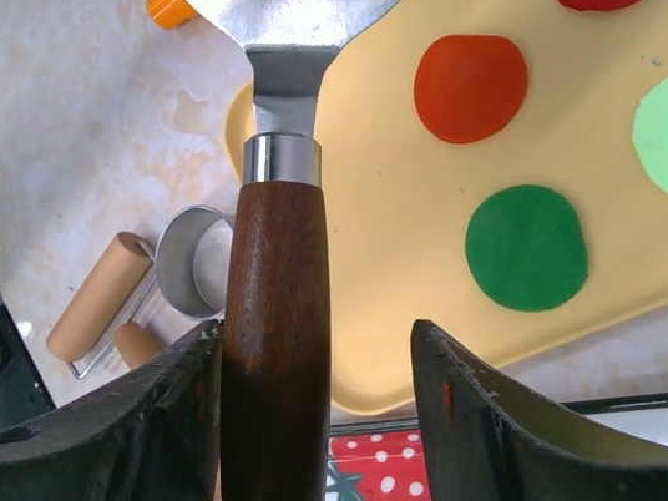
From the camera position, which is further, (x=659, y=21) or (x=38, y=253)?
(x=38, y=253)

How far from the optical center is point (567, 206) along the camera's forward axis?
0.268 m

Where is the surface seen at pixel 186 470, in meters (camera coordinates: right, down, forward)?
(-0.030, 0.044, 0.107)

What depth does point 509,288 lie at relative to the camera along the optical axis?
0.278 meters

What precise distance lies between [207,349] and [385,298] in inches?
7.79

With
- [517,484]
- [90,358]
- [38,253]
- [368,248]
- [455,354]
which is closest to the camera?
[517,484]

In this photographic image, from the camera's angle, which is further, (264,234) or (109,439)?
(264,234)

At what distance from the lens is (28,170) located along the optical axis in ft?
1.500

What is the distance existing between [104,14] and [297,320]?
1.349 feet

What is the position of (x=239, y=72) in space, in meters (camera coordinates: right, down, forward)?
(-0.064, -0.121, 0.366)

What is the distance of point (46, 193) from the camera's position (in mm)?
445

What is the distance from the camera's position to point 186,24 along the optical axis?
389 mm

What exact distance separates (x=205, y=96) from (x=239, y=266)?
0.948 feet

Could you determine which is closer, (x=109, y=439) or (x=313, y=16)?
(x=109, y=439)

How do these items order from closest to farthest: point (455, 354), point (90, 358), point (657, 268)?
point (455, 354), point (657, 268), point (90, 358)

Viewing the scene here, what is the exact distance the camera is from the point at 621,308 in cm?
25.8

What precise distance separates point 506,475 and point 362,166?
263mm

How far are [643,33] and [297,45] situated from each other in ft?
0.712

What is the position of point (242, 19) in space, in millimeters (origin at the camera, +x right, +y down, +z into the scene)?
(-21, -53, 124)

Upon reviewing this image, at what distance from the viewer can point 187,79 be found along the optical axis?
38.5cm

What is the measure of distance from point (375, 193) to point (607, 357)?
14.9cm

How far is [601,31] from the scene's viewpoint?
268mm

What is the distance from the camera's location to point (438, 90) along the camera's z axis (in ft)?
0.988
